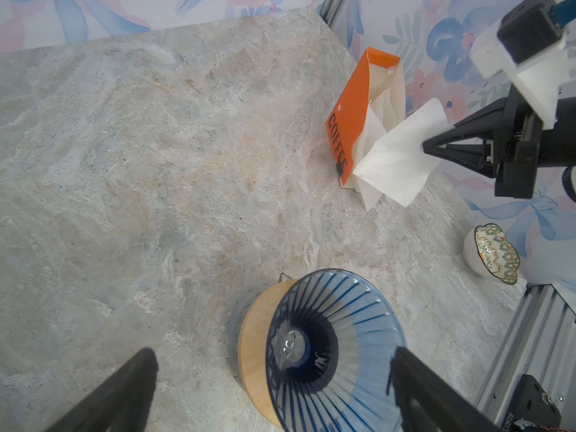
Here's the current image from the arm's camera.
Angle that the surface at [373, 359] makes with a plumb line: 20 deg
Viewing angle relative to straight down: 31 deg
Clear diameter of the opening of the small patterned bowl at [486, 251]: 3.5 inches
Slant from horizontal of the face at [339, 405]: 66 deg
